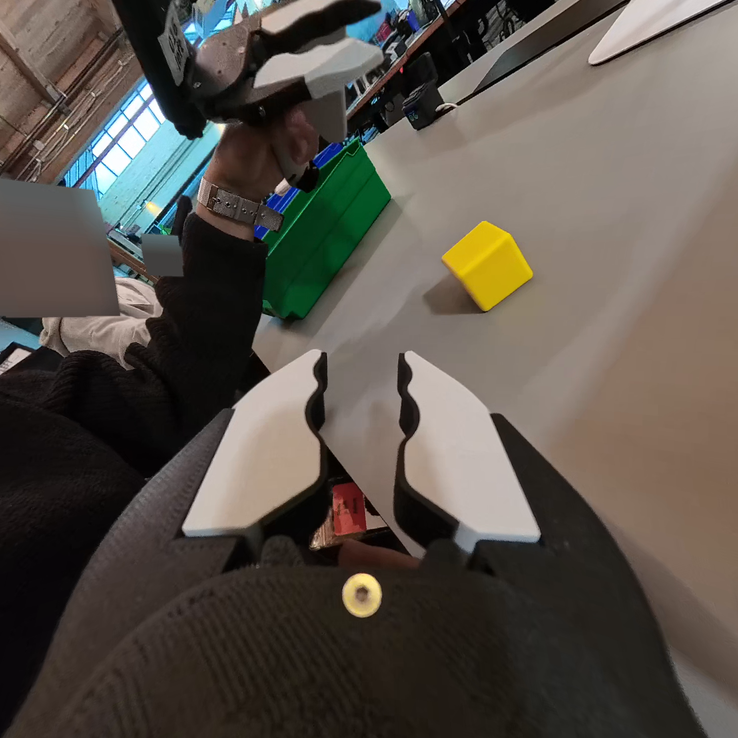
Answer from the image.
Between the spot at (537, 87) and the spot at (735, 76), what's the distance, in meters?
~0.258 m
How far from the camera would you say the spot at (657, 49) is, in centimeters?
~28.5 cm
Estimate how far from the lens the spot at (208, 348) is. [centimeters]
~34.3 cm
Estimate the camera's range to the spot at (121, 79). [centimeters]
~457.2 cm
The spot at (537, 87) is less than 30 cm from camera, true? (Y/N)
N
